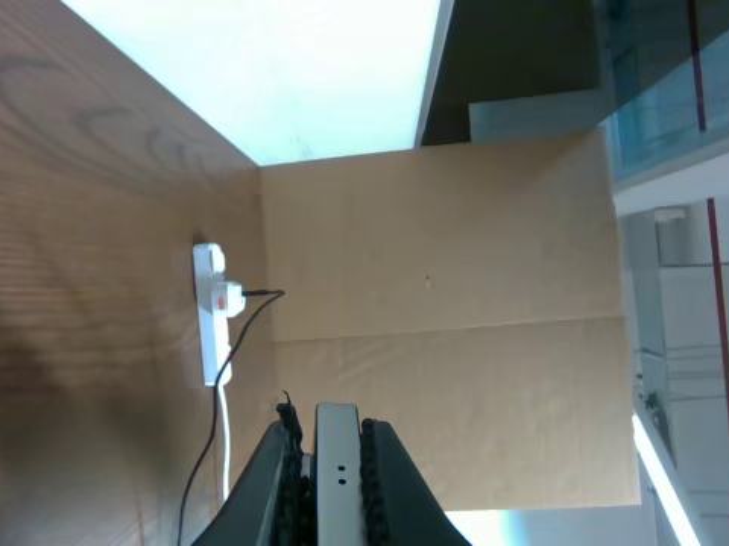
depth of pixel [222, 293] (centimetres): 69
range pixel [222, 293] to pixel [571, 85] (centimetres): 87
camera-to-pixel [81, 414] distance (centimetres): 42
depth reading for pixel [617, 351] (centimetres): 108
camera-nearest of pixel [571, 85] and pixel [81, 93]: pixel [81, 93]
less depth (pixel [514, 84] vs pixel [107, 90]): pixel [107, 90]
